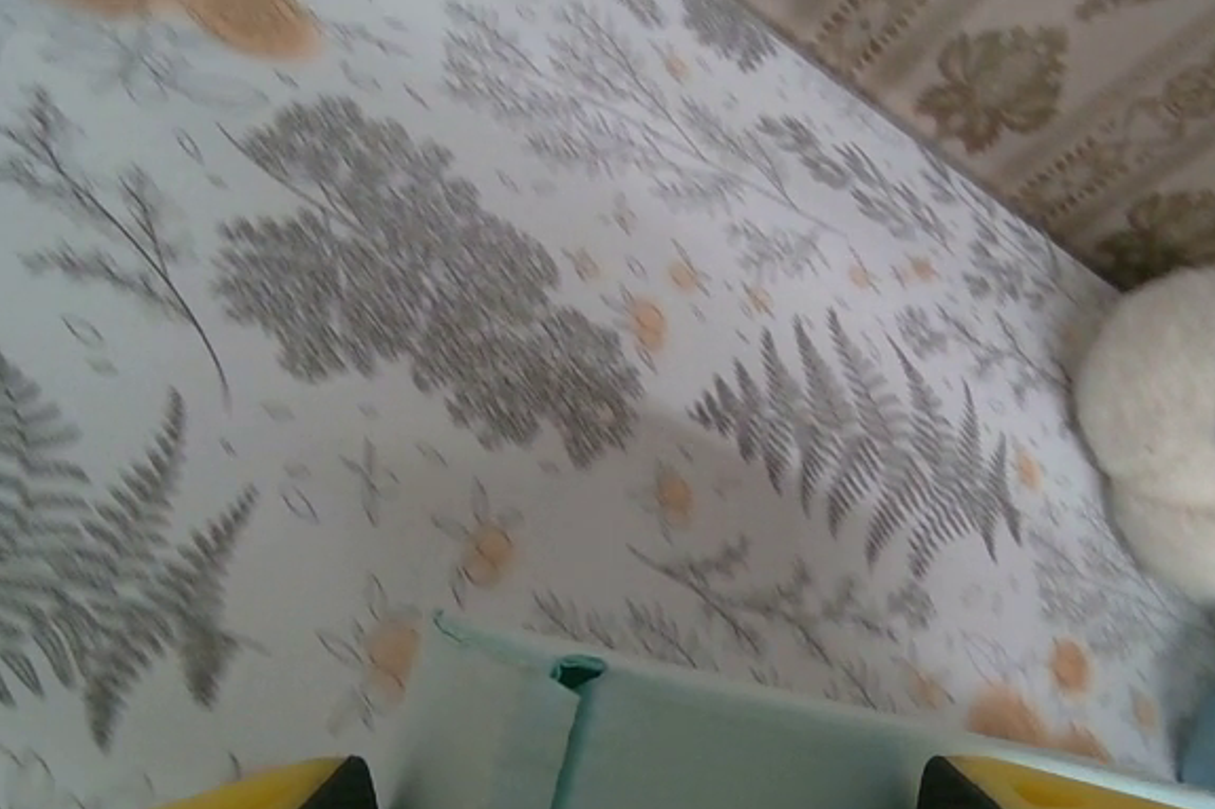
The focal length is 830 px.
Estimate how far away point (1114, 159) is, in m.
0.41
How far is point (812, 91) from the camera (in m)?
0.36
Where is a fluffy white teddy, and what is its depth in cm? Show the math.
Pixel: (1190, 372)
Edge pixels: (1188, 271), (1188, 596)
Size in pixels = 596 - 271 = 325 px
Actual size ≈ 13.8 cm
Depth = focal length × actual size / size in pixels = 830 × 13.8 / 325 = 35.2 cm
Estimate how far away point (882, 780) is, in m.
0.09
